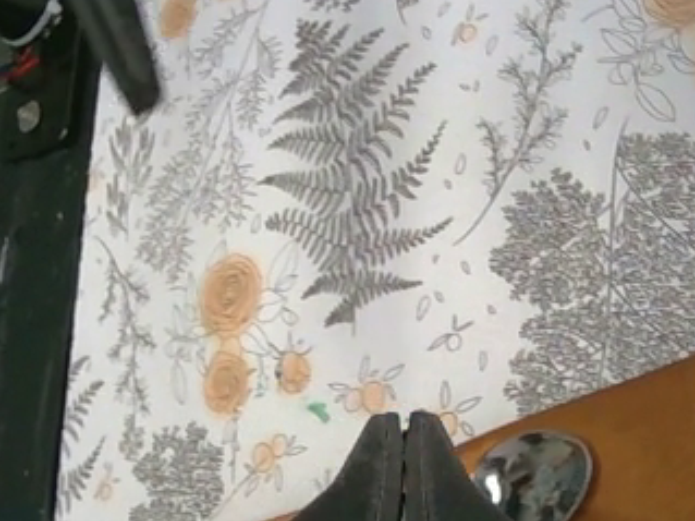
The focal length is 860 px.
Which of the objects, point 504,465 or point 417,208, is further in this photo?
point 417,208

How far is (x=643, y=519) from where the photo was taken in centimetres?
24.4

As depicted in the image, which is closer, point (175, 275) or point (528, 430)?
point (528, 430)

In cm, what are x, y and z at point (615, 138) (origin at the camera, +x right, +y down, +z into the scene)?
(9.8, -4.4, 31.0)

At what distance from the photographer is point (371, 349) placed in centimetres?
35.0

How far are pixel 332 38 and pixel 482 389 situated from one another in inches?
7.41

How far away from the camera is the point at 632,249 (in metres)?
0.29

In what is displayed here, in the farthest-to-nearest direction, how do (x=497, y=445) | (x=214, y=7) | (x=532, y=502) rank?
(x=214, y=7), (x=497, y=445), (x=532, y=502)

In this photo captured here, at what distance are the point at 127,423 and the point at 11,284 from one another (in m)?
0.14

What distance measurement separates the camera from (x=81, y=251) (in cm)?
48.6

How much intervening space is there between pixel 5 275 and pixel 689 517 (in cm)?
42.3

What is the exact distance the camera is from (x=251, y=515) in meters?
0.36

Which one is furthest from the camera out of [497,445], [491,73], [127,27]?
[491,73]

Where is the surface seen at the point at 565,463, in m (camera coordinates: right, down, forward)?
(0.069, 0.064, 0.262)

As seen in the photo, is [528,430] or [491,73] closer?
[528,430]

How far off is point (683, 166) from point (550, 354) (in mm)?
80

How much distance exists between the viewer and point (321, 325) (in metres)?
0.37

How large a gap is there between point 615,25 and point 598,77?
21 millimetres

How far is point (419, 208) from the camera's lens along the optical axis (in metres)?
0.35

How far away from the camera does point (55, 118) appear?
526 millimetres

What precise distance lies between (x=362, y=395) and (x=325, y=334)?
1.35 inches

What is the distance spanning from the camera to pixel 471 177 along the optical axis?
34.3cm

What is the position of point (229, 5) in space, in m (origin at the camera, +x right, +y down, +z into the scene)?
(-0.060, -0.132, 0.463)
